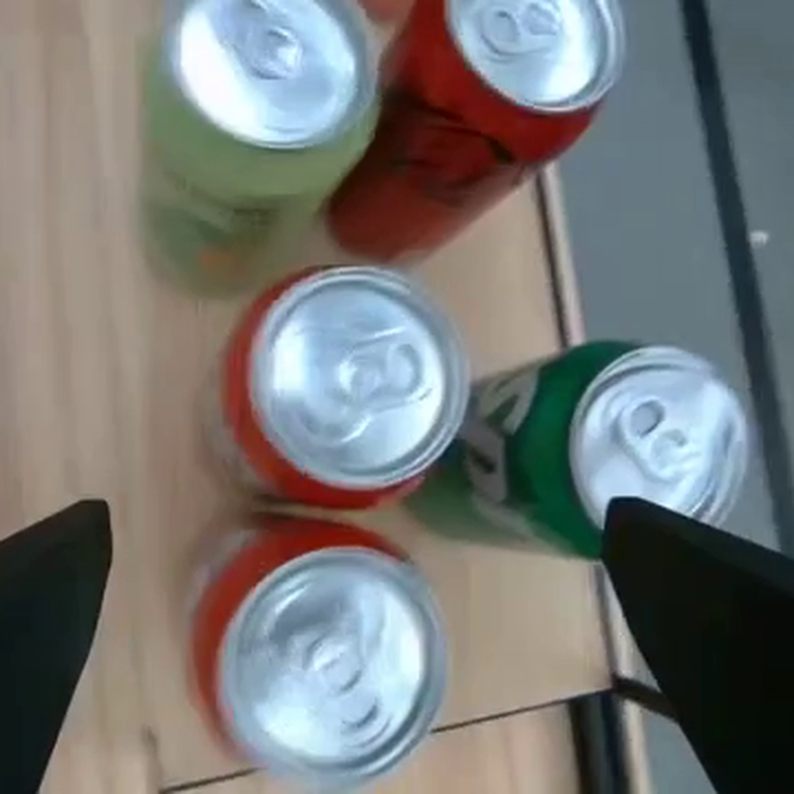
Work out how much the end effector should move sideways and vertically to point at the green calamansi can @ <263, 69>. Reply in plain English.
=> The offset is 2 cm to the left and 7 cm up.
